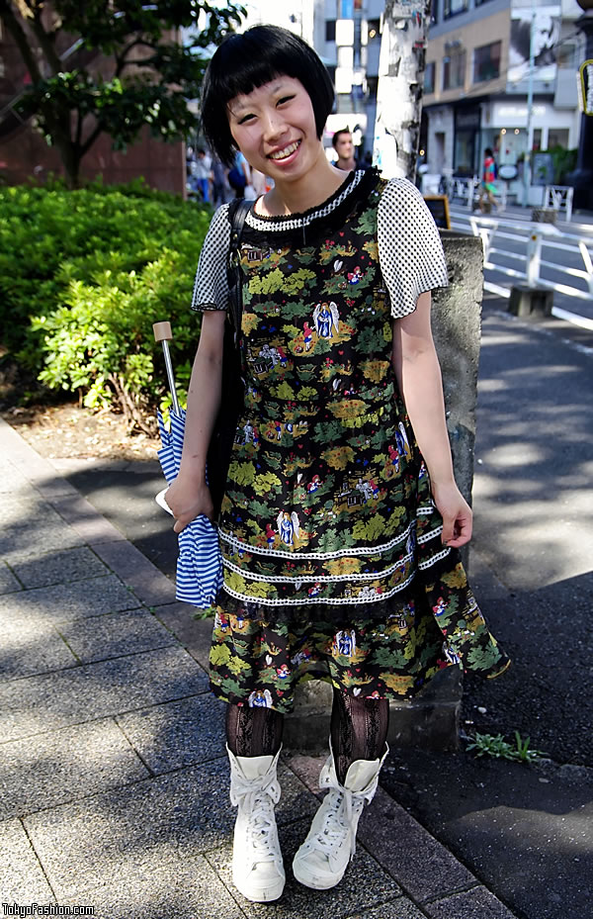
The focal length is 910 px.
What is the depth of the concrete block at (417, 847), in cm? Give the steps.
Endpoints: (378, 790), (474, 886)
Actual size ~ 34.3 cm
Size in pixels = sqrt((474 - 378)**2 + (886 - 790)**2) = 136 px
Depth = focal length * actual size / size in pixels = 910 * 34.3 / 136 = 229.5 cm
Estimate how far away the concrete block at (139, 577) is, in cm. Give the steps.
Endpoints: (107, 543), (169, 604)
Actual size ~ 36.7 cm
Size in pixels = sqrt((169 - 107)**2 + (604 - 543)**2) = 87 px
Depth = focal length * actual size / size in pixels = 910 * 36.7 / 87 = 383.9 cm
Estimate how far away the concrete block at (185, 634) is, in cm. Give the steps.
Endpoints: (153, 608), (207, 669)
Actual size ~ 30.4 cm
Size in pixels = sqrt((207 - 153)**2 + (669 - 608)**2) = 81 px
Depth = focal length * actual size / size in pixels = 910 * 30.4 / 81 = 341.5 cm
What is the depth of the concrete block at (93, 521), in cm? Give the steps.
Endpoints: (53, 496), (127, 540)
Actual size ~ 41.2 cm
Size in pixels = sqrt((127 - 53)**2 + (540 - 496)**2) = 86 px
Depth = focal length * actual size / size in pixels = 910 * 41.2 / 86 = 436.0 cm
